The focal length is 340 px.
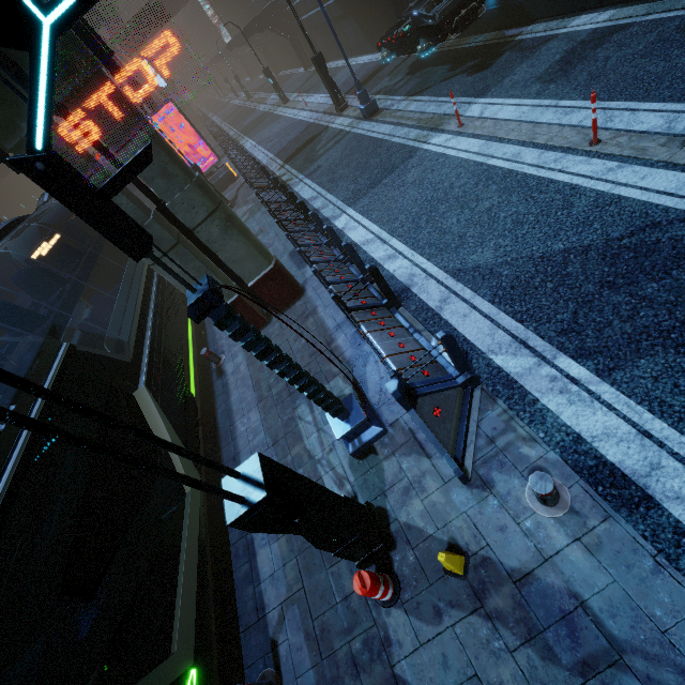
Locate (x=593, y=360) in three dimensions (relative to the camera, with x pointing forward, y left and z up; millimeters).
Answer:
(4539, -3326, -234)

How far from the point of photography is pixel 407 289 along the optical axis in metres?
7.22

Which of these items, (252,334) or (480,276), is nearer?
(252,334)

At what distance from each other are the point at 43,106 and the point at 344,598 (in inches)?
228

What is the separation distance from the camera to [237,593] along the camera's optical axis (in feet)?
17.5

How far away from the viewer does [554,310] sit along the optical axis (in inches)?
205

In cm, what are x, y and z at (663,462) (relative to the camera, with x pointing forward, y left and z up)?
(362, -338, -127)

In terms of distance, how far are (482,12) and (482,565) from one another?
696 inches

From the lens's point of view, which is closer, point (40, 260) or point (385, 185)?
point (40, 260)

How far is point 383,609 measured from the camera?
13.7ft

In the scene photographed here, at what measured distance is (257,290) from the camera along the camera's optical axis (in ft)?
28.2

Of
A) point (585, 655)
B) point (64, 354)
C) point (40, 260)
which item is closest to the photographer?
point (585, 655)

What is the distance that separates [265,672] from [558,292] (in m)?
6.76

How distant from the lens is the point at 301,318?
8.69 meters

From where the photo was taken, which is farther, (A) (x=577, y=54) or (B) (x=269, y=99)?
(B) (x=269, y=99)

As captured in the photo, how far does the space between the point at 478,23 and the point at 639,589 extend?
1788cm

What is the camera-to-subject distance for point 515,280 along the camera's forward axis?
5906mm

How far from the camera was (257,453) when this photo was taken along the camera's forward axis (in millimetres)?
3262

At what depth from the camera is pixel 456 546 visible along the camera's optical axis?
13.6 feet

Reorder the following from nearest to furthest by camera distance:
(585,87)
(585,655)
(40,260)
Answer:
(585,655)
(40,260)
(585,87)

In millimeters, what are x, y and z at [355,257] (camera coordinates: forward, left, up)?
(7320, -286, 1819)

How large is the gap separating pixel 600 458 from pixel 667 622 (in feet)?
4.76

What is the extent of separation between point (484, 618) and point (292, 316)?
701cm
